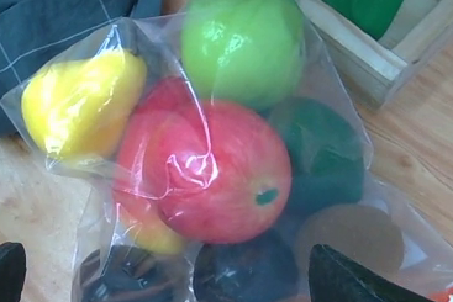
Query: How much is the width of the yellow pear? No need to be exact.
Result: about 8 centimetres
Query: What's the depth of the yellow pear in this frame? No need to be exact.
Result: about 29 centimetres
